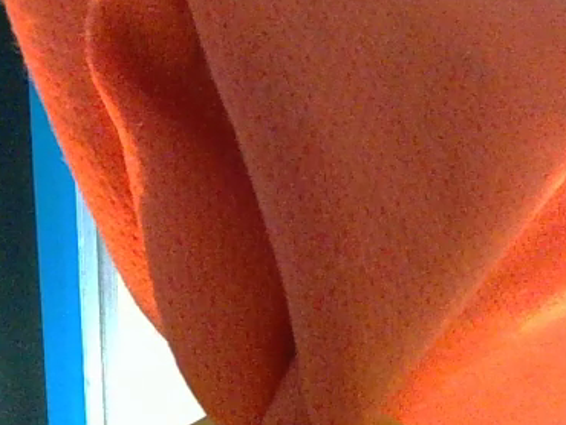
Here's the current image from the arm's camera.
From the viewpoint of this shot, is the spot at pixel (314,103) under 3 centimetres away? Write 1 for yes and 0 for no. 0
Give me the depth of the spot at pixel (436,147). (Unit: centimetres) 8.0 centimetres.
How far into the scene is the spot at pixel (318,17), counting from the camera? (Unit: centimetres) 7.5 centimetres.
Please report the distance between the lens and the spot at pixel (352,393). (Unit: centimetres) 6.9 centimetres.
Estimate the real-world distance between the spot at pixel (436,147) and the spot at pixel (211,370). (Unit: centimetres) 4.1 centimetres.
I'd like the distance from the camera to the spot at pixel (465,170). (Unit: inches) 3.2 inches.
